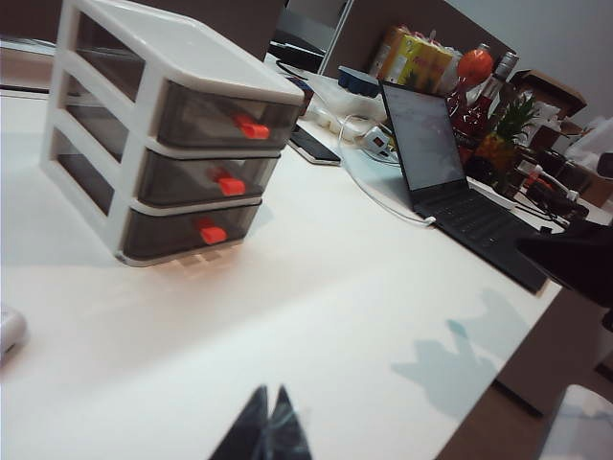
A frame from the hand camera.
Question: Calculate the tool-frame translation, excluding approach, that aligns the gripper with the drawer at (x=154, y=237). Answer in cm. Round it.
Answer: left 12 and down 9

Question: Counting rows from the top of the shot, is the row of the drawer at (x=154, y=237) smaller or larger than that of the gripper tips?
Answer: Smaller

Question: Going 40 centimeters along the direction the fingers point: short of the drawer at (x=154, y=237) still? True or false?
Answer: False

